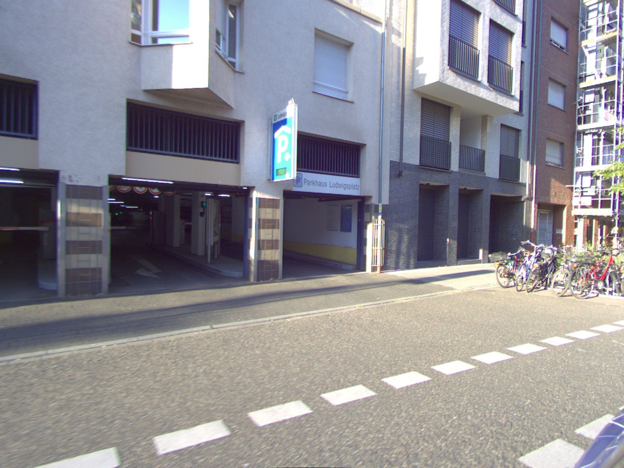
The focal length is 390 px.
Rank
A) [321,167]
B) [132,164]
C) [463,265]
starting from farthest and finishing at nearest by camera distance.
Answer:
[463,265] > [321,167] > [132,164]

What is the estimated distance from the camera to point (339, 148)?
43.6 ft

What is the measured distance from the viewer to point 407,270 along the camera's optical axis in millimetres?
12082

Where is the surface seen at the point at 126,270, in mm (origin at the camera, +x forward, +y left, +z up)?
(10470, 5002, -951)

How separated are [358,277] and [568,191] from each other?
15195 mm

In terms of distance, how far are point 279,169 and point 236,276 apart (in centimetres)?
285

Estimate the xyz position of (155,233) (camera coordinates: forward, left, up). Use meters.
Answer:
(16.49, 6.68, 0.02)

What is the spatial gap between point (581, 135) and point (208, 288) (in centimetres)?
2060

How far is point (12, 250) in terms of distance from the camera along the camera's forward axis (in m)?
14.0

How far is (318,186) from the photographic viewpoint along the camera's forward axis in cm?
1072

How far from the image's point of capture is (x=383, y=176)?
11.9 metres

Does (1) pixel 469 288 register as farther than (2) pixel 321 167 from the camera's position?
No

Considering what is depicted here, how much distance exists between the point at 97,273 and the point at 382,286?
6137 millimetres

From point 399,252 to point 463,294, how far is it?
402 cm

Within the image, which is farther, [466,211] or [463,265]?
[466,211]

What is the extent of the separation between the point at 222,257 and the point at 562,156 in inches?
692

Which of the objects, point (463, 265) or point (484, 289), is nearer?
point (484, 289)

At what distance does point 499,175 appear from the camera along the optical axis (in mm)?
15841

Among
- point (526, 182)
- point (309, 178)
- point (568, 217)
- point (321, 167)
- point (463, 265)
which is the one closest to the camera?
point (309, 178)

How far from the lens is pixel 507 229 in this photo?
1814 centimetres

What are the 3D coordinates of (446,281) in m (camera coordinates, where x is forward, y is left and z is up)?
(10.38, -3.61, -1.22)

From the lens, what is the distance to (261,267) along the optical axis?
9560 millimetres

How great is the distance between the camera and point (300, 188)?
10387 mm
